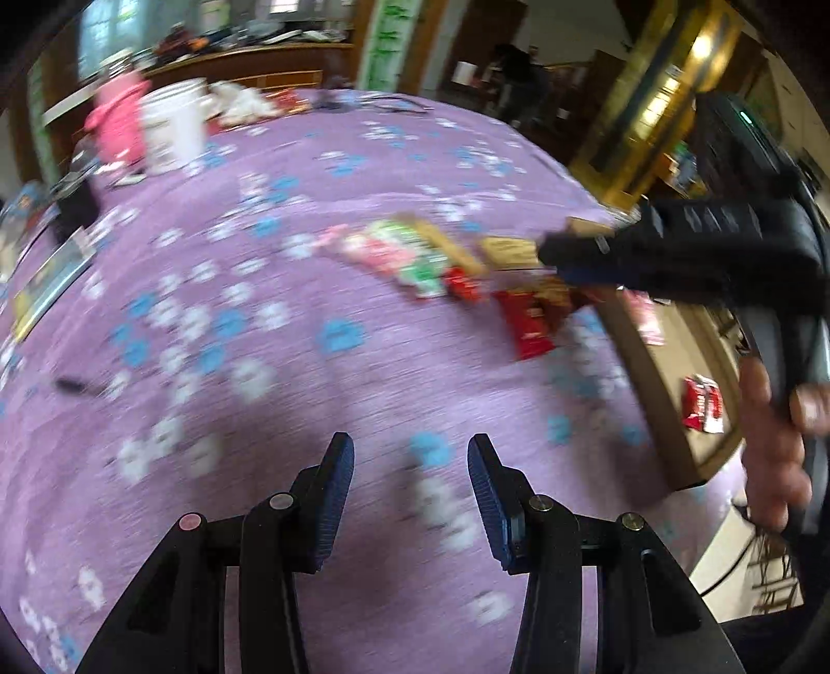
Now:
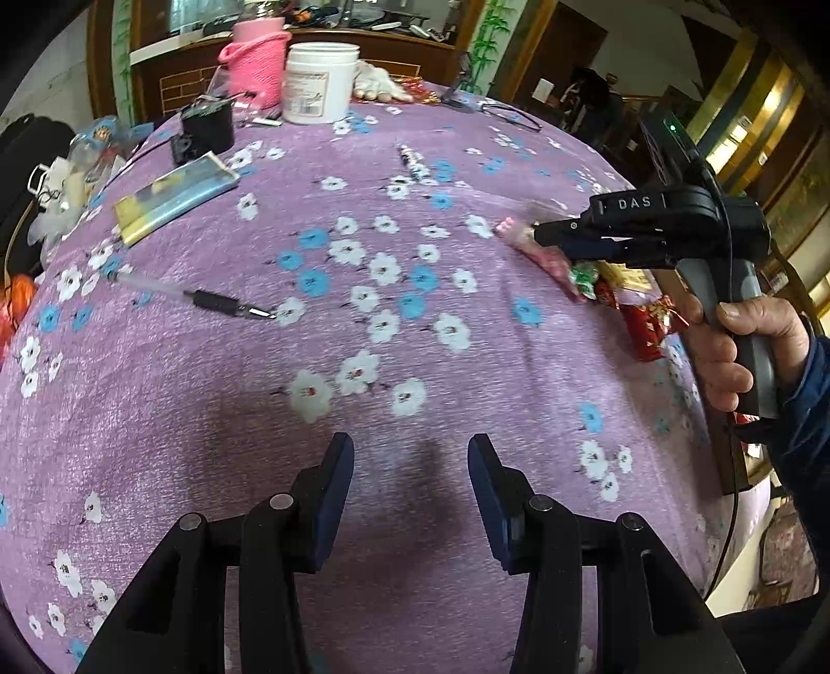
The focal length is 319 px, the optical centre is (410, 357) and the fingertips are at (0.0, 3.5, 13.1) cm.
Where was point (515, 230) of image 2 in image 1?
[340, 238]
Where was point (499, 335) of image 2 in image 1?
[302, 371]
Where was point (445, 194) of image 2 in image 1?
[273, 217]
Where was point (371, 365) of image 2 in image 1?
[173, 428]
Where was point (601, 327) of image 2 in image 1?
[460, 328]
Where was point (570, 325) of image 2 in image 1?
[408, 337]
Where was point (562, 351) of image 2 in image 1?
[388, 373]
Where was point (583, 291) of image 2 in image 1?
[425, 290]
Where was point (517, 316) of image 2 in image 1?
[326, 343]
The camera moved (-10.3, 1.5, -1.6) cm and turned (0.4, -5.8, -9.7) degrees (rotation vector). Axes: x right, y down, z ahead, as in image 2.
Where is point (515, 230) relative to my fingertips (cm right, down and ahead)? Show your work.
In image 1: (340, 238)
Lens distortion: too large to triangulate
Estimated depth ≈ 24.1 cm
Right of the camera ≈ 8.8 cm
Down from the camera ≈ -10.6 cm
From the fingertips = (right, down, depth) - fingertips = (8.8, -10.6, 24.1) - (0.0, 3.5, 13.1) = (8.8, -14.1, 11.0) cm
Between the fingers? no
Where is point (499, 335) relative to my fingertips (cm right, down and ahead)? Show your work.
In image 1: (302, 371)
Lens distortion: small
Corrected for the turn = (302, 371) rotated by (-0.4, 5.8, 9.7) degrees = (336, 358)
Parallax in x = 336 - 499 = -163 px
Pixels from centre = 336 - 410 = -74 px
Depth = (focal length * move right - pixels from centre * move ahead) / parallax = (319 * (-10.3) - (-74) * (-1.6)) / (-163) = (-3285.7 - 118.4) / (-163) = -3404.1 / (-163) = 20.9 cm
Right of the camera ≈ 6.0 cm
Down from the camera ≈ -1.5 cm
From the fingertips = (right, down, depth) - fingertips = (6.0, -1.5, 20.9) - (0.0, 3.5, 13.1) = (6.0, -5.0, 7.8) cm
Between the fingers? no
